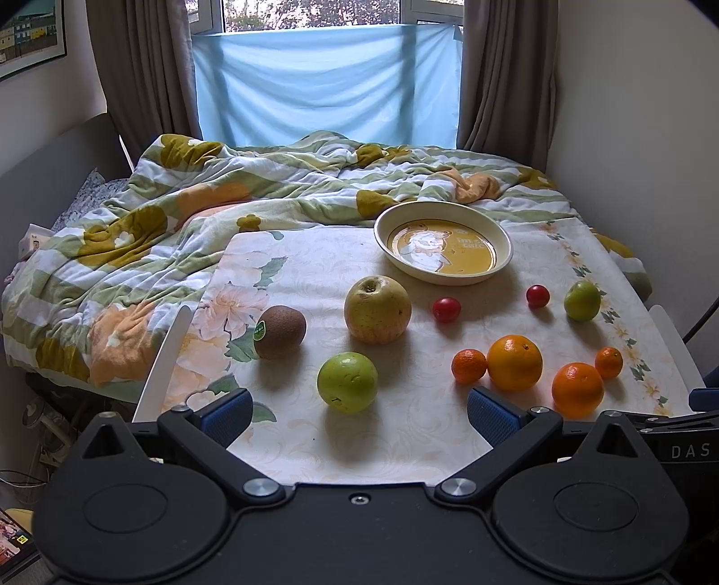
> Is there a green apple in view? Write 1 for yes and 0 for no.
1
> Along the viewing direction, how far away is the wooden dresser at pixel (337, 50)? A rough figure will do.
Not in frame
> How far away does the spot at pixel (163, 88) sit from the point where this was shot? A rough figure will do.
104 centimetres
